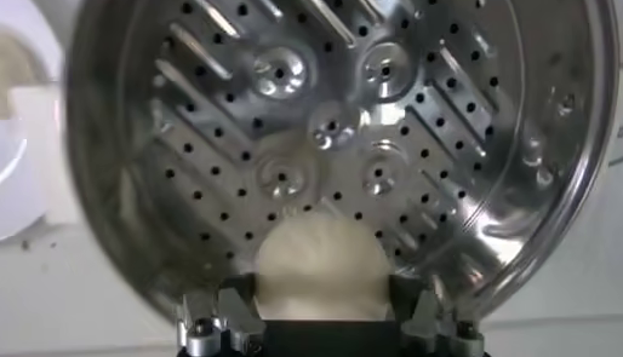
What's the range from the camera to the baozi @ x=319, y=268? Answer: About 22.6 centimetres
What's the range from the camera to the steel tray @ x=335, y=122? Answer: About 27.3 centimetres
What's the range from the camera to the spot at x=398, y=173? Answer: About 29.3 centimetres
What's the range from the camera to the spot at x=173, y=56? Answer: About 24.4 centimetres
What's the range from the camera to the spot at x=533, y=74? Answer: About 26.0 centimetres
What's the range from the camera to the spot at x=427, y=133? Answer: About 28.6 centimetres
